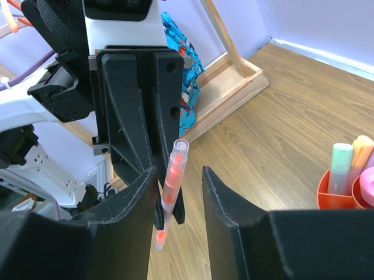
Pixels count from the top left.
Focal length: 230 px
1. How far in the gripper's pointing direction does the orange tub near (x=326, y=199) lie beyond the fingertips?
~6.7 centimetres
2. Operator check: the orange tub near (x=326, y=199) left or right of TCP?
right
